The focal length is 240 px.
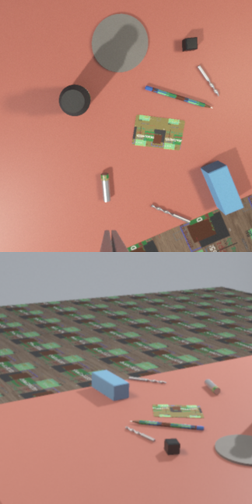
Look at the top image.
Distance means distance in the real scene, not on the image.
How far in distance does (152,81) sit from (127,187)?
0.634ft

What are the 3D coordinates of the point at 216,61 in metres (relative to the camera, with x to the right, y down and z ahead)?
(0.149, -0.109, 0.431)

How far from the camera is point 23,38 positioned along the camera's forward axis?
1.239ft

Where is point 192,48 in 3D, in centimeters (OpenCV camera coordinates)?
(10.4, -12.4, 40.3)

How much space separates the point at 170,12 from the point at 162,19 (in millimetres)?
16

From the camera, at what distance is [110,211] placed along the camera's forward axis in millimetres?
442

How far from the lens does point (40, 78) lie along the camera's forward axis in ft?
1.282

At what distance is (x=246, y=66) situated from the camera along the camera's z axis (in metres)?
0.439

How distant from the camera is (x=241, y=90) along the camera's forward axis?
44.4cm

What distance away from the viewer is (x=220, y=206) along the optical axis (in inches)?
17.56

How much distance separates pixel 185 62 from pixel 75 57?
18.5 cm

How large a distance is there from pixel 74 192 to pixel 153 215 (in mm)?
153

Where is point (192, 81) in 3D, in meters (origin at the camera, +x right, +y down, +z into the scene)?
(0.110, -0.076, 0.430)

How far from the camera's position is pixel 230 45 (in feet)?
1.412

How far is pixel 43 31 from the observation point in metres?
0.381

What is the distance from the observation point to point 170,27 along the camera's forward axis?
41.1cm
